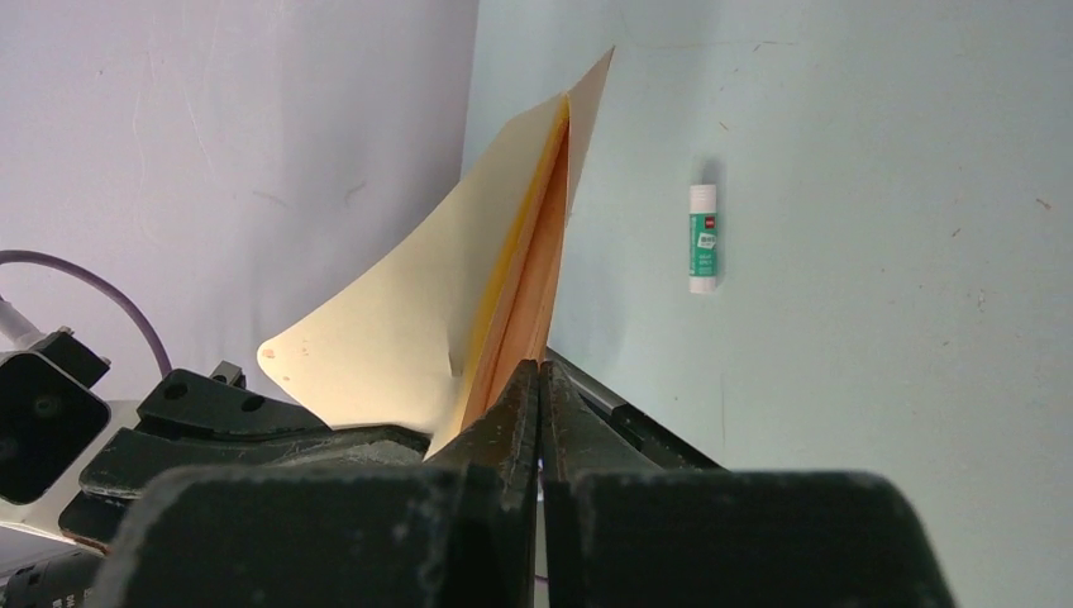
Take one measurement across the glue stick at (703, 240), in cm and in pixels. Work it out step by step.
Physical size ~ 8.0 cm
Opposite edges: (703, 185), (703, 293)
Size in pixels = 293 - 185 = 108 px
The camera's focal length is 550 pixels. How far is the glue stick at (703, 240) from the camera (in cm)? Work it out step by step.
Distance from the camera = focal length * physical size / size in pixels = 550 * 8.0 / 108 = 40.7 cm
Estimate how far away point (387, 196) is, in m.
0.694
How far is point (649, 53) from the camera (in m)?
0.444
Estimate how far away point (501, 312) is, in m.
0.150
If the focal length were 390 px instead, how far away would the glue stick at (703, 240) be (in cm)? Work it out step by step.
Distance from the camera = focal length * physical size / size in pixels = 390 * 8.0 / 108 = 28.9 cm
